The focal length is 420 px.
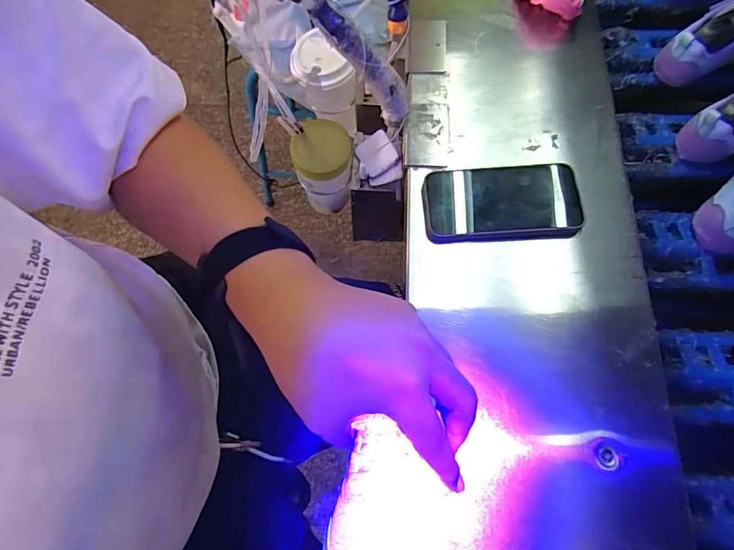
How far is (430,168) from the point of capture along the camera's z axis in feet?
1.57

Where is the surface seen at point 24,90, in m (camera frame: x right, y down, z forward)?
(-0.174, -0.094, 0.215)

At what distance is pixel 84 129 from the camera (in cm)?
24.8

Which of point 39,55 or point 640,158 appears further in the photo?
point 640,158

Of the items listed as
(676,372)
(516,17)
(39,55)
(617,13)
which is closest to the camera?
(39,55)

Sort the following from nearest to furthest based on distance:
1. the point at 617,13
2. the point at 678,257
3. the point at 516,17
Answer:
the point at 678,257, the point at 516,17, the point at 617,13

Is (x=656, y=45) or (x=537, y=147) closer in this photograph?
(x=537, y=147)

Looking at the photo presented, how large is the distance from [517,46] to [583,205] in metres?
0.25

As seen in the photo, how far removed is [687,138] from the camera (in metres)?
0.50

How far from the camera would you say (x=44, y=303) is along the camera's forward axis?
22.1 cm

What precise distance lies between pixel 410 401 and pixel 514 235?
0.28 metres

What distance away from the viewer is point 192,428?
366 mm

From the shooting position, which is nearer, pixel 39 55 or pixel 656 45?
pixel 39 55

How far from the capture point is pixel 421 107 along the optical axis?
50.9 cm

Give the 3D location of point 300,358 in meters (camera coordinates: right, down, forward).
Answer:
(-0.038, 0.048, 0.242)

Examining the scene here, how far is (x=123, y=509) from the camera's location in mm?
281

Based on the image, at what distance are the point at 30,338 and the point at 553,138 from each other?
1.693 ft

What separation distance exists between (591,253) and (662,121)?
0.25 meters

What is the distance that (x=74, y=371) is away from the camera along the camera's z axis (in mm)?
240

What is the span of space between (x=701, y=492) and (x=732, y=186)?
1.061 ft

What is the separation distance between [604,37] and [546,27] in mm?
96

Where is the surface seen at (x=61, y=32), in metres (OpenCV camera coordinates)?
(-0.163, -0.130, 0.226)

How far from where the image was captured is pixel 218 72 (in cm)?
163.3
